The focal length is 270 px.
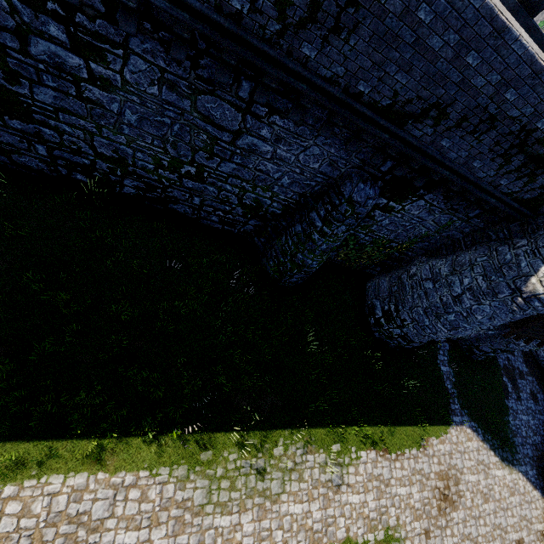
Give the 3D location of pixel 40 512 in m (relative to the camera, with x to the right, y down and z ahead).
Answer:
(-5.96, 6.18, 7.00)

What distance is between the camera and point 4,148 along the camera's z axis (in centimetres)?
875

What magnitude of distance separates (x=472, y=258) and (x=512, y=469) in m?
14.8

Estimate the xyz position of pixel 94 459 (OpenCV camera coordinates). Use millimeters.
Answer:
(-5116, 5410, 7852)

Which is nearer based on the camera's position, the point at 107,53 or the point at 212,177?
the point at 107,53

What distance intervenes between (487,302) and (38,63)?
15.9 meters

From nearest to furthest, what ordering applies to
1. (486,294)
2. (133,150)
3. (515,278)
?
(133,150)
(515,278)
(486,294)

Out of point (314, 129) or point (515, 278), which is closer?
point (314, 129)

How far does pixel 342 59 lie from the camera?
5.64 metres

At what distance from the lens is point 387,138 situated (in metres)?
7.43

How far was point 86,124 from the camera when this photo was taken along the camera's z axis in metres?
7.84

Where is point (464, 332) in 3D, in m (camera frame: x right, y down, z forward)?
(8.55, 2.70, 12.08)

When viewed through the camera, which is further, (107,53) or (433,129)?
(433,129)

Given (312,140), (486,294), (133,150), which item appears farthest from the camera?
(486,294)

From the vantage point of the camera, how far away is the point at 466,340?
18.3 metres

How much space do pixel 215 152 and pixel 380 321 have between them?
462 inches

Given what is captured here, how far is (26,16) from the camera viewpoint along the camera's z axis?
18.3 ft

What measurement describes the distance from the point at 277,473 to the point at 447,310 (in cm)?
955

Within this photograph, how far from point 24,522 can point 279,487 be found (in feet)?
24.1

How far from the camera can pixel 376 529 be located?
11.0 meters

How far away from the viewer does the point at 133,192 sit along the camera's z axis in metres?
10.5

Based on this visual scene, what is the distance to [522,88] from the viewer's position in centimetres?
604

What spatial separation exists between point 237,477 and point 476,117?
42.0 ft
